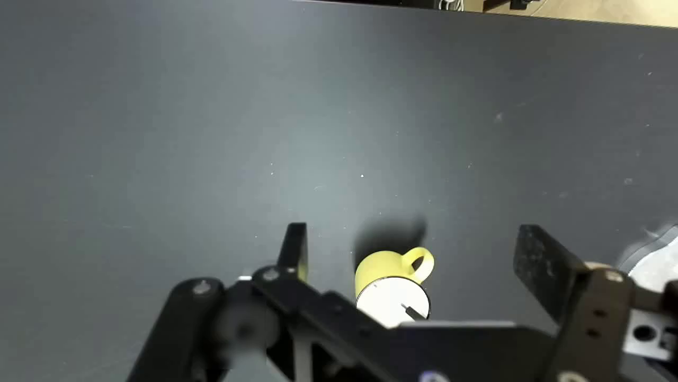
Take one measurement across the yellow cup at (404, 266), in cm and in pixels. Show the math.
True span ≈ 10.8 cm
Edges: (355, 277), (433, 260)
Span in pixels = √((433 − 355)² + (277 − 260)²) = 80 px
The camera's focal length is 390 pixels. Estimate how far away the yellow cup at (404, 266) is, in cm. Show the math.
Distance from the camera = focal length × true span ÷ span in pixels = 390 × 10.8 ÷ 80 = 52.6 cm
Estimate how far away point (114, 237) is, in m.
0.541
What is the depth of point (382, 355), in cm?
7.6
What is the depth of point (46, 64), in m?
0.467
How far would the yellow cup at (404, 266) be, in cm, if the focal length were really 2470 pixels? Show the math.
Distance from the camera = focal length × true span ÷ span in pixels = 2470 × 10.8 ÷ 80 = 333.4 cm
